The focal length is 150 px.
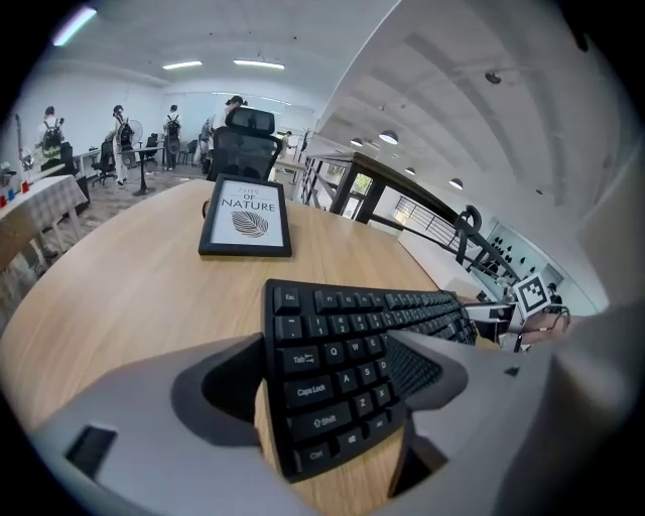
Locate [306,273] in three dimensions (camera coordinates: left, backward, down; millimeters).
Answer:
(25, -252, 24)

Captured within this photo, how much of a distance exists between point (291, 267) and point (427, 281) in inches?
15.68

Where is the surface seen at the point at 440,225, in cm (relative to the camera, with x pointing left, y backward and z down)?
(-493.6, -528.7, -140.8)

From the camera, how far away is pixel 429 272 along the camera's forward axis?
0.429 meters

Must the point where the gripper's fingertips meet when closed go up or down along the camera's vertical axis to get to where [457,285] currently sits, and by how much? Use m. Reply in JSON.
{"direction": "down", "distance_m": 0.027}

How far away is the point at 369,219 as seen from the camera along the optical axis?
0.746 m

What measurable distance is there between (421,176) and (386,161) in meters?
1.772

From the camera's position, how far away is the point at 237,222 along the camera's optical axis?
24.6 centimetres

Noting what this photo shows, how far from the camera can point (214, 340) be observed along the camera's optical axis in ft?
0.398

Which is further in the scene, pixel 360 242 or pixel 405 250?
pixel 405 250

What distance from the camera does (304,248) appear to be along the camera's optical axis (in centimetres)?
31.3

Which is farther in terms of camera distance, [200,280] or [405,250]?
[405,250]

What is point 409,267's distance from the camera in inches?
16.89

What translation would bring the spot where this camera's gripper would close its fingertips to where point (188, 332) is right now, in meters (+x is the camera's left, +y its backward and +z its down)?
(0.141, -0.005, 0.020)

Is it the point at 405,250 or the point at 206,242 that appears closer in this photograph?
the point at 206,242

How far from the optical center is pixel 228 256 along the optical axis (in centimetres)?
21.8

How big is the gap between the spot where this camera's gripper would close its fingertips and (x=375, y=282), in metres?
0.216

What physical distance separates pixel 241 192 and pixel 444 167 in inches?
291.15

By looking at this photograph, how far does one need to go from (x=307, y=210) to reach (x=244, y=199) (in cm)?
27.4

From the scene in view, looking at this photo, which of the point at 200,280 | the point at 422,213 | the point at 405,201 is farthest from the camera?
the point at 405,201

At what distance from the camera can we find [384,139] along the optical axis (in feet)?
10.341

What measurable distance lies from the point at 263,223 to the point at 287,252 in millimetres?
75

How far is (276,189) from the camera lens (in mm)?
331

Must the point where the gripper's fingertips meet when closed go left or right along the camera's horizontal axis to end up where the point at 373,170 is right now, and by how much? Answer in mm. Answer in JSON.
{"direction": "right", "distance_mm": 215}

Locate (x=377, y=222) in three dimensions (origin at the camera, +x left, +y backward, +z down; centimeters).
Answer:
(-29.4, -76.4, -19.5)

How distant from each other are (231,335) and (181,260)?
0.141m

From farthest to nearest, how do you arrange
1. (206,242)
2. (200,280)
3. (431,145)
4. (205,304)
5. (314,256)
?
(431,145) → (314,256) → (206,242) → (200,280) → (205,304)
